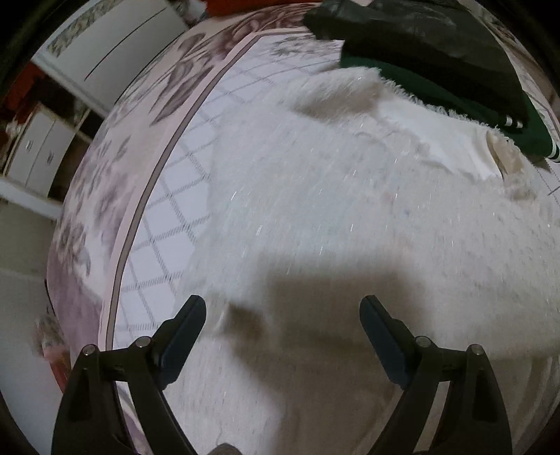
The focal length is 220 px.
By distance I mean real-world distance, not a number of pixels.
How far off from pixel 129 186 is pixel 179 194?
5.77 inches

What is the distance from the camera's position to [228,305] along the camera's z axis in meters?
0.182

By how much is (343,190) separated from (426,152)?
10.9 cm

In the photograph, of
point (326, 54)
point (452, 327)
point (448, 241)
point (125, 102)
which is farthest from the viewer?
point (125, 102)

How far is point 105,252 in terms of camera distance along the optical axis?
0.916 ft

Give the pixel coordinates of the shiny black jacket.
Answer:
[438,39]

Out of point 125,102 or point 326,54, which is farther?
point 125,102

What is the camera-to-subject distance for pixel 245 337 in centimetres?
17.1

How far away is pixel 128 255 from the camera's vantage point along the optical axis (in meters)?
0.256

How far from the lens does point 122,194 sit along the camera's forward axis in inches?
11.89

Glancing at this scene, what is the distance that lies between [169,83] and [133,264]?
0.468 metres

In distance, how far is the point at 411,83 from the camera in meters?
0.160

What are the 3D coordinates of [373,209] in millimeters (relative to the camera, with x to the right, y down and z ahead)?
(77, -23, 170)

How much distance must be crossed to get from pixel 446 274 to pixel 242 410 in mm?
219

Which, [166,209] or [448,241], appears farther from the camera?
[166,209]

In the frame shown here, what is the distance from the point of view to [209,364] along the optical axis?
0.173 meters

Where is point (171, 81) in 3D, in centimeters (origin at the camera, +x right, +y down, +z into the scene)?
(-28.9, -40.6, 39.5)

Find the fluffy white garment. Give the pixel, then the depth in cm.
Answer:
(350,217), 17.2 cm

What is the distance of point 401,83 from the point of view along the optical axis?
0.167 m
